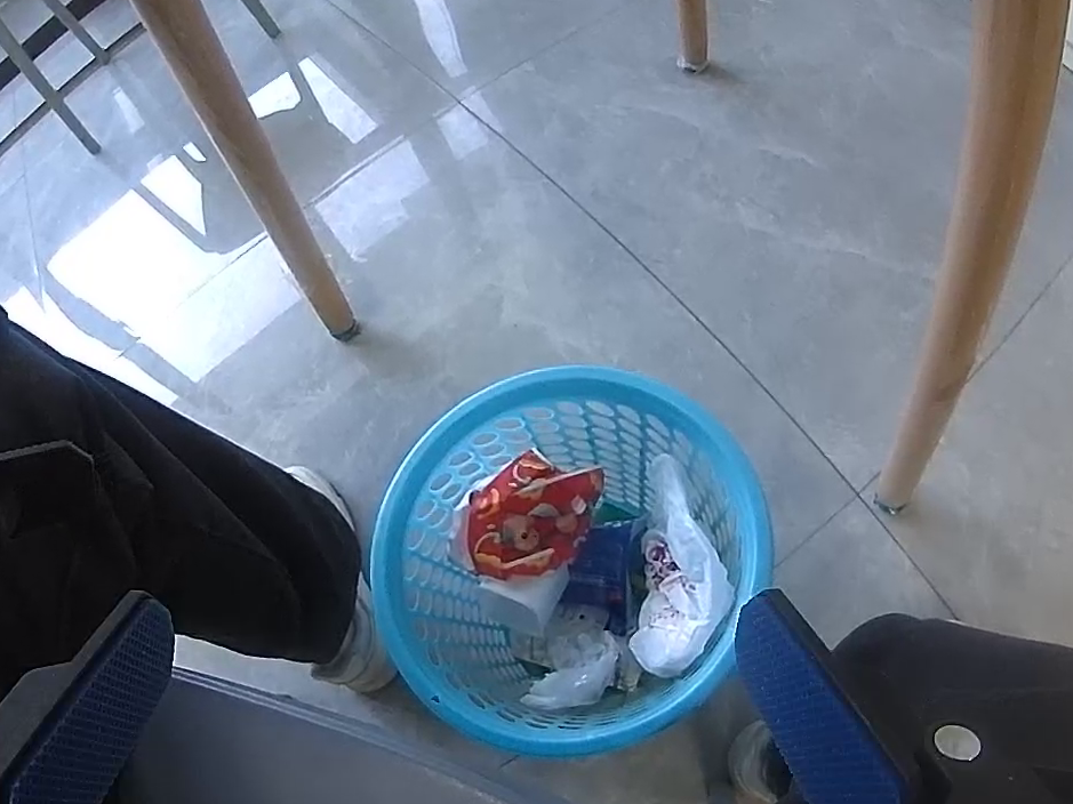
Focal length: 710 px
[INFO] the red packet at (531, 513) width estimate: 9.6 centimetres
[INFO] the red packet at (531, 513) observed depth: 54.8 centimetres
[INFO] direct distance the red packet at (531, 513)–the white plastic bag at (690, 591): 14.2 centimetres
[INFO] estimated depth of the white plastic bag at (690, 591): 46.4 centimetres
